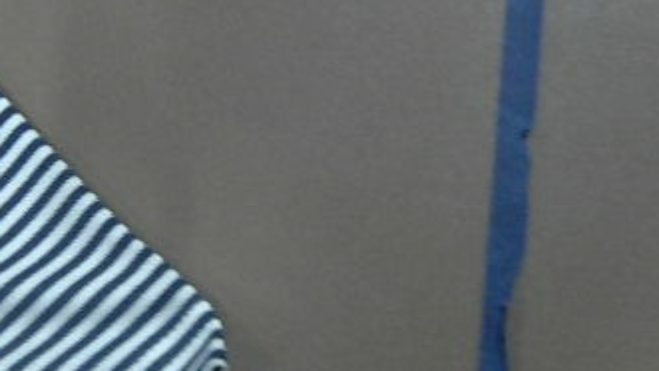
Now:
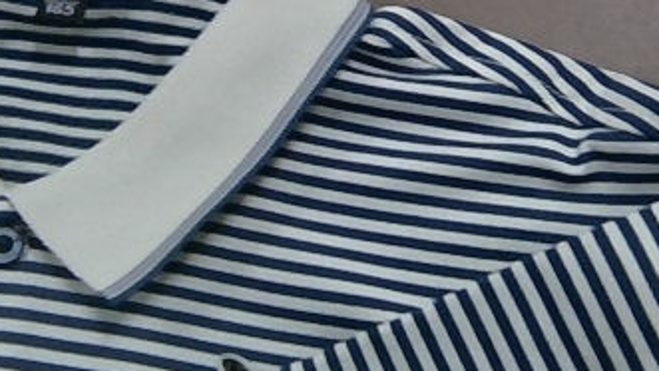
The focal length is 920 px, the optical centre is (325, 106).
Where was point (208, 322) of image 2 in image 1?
out of view
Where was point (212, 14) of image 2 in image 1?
out of view
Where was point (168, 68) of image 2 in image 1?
out of view
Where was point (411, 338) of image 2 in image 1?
out of view
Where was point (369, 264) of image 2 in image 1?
out of view
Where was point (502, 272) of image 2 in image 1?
out of view
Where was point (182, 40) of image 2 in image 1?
out of view
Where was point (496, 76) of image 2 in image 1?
out of view
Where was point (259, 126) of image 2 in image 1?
out of view
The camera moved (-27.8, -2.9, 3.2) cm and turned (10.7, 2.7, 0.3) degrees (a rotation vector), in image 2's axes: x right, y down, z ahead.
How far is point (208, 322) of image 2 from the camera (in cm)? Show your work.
Match in image 1: out of view, so can't triangulate
Estimated depth ≈ 24.7 cm
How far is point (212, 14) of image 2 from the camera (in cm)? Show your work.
Match in image 1: out of view, so can't triangulate
Estimated depth ≈ 27.4 cm
